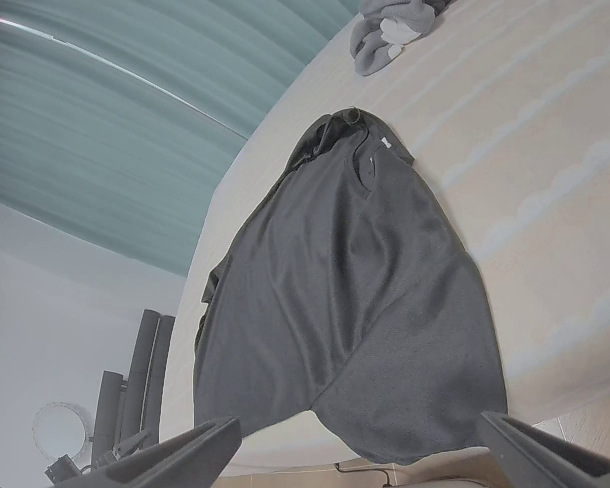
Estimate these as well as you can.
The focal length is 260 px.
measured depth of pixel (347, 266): 24.2cm
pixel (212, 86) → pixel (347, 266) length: 170.7cm
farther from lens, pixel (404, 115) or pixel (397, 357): Pixel (404, 115)
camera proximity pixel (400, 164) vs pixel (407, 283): Pixel (407, 283)
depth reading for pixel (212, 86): 148.9cm
